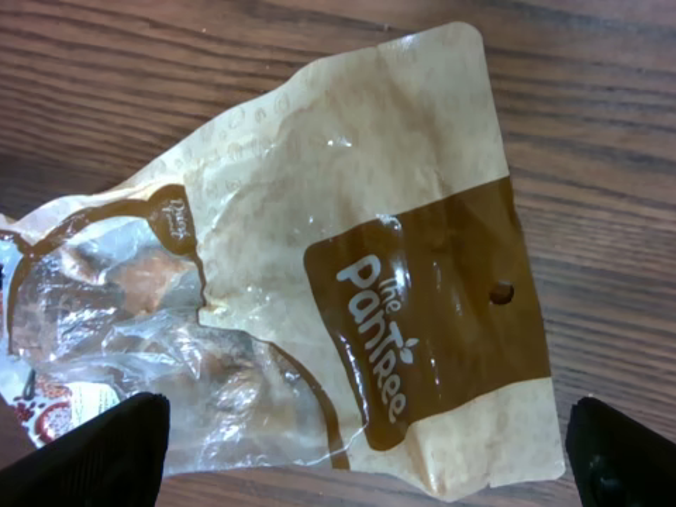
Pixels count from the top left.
- the point at (664, 179) depth from viewpoint: 12 cm
- 3D distance between the point at (231, 416) and the point at (192, 152): 9 cm
- farthest of the point at (31, 82) and the point at (192, 152): the point at (31, 82)
- point-to-point distance the point at (664, 179)–the point at (99, 92): 18 cm
- measured depth of the point at (30, 131): 18 cm
- the point at (234, 178) distance from viewpoint: 13 cm
